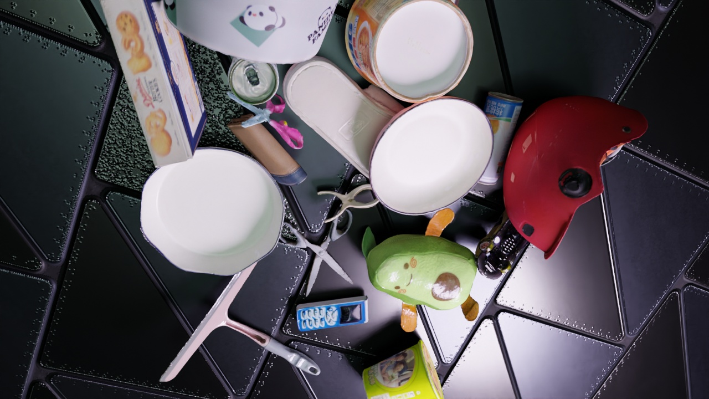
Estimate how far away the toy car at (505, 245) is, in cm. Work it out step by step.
Opposite edges: (516, 230), (480, 273)
True span parallel to the image plane: about 9.4 cm
Span in the image = sqrt((516 - 480)^2 + (273 - 230)^2) = 56 px
Focal length: about 510 px
Depth = focal length * true span / span in the image = 510 * 9.4 / 56 = 85.6 cm
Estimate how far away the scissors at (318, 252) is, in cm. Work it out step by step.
Opposite edges: (350, 211), (306, 296)
True span parallel to the image plane: about 15.7 cm
Span in the image = sqrt((350 - 306)^2 + (296 - 211)^2) = 96 px
Depth = focal length * true span / span in the image = 510 * 15.7 / 96 = 83.4 cm
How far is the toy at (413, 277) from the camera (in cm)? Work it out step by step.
Opposite edges: (444, 208), (472, 321)
True span parallel to the image plane: about 19.2 cm
Span in the image = sqrt((472 - 444)^2 + (321 - 208)^2) = 116 px
Depth = focal length * true span / span in the image = 510 * 19.2 / 116 = 84.4 cm
